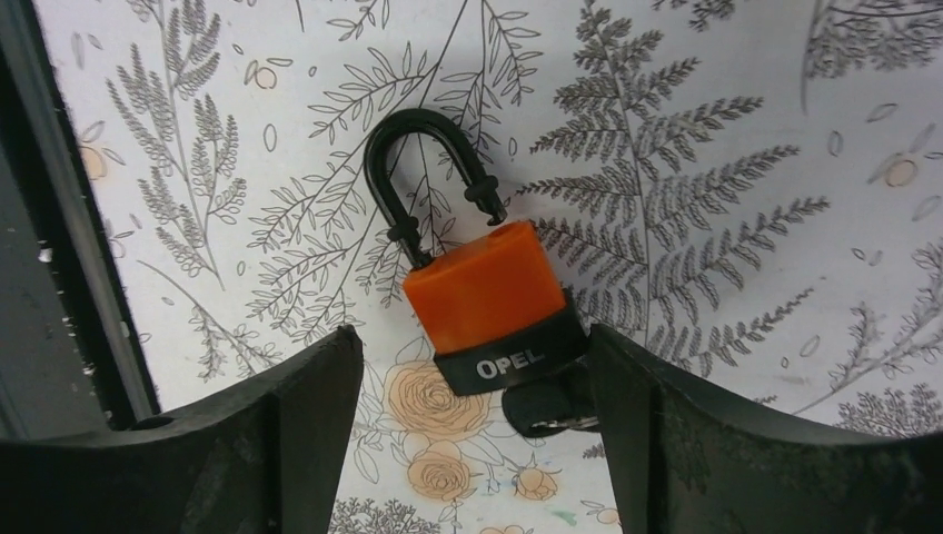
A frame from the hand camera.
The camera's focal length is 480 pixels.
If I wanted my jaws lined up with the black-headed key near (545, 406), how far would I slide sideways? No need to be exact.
The left-right offset of the black-headed key near (545, 406) with respect to the end effector is 2 cm to the right.
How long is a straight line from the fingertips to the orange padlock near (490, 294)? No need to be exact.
The gap from the gripper tips to the orange padlock near (490, 294) is around 2 cm.
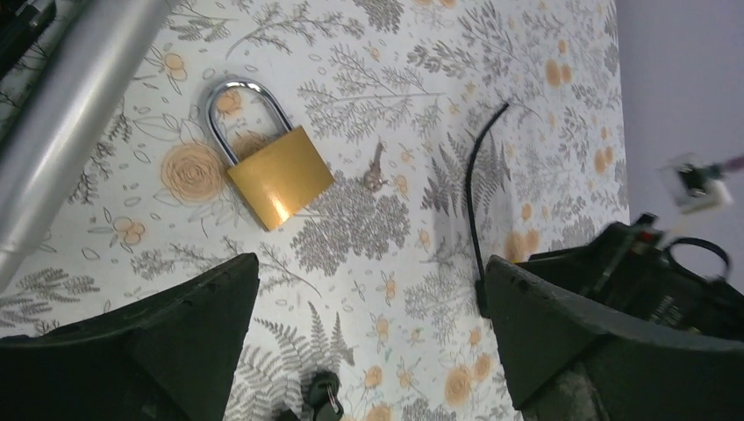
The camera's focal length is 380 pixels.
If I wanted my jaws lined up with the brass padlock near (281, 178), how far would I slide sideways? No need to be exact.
The left-right offset of the brass padlock near (281, 178) with respect to the end effector is 6 cm to the left.
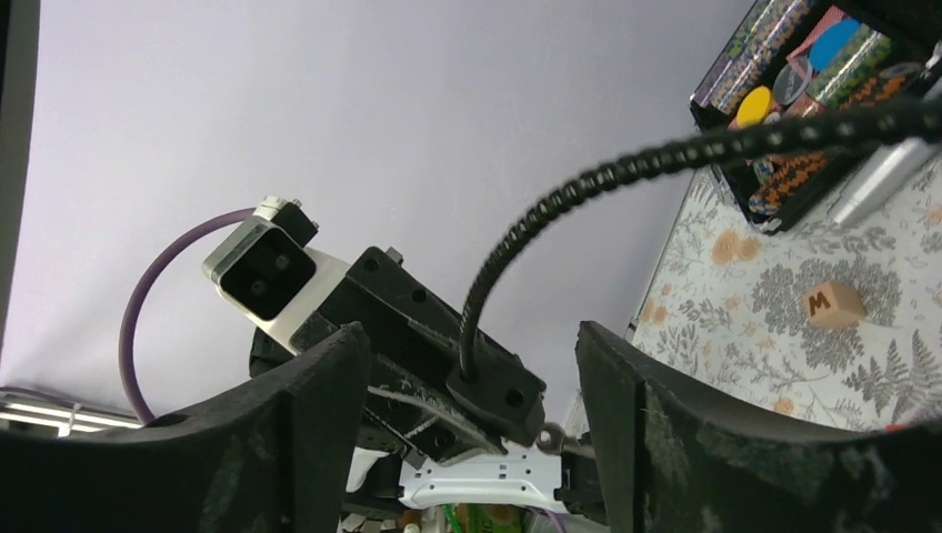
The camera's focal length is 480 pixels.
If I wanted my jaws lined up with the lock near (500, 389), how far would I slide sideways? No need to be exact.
The left-right offset of the lock near (500, 389) with respect to the end effector is 1 cm to the right.
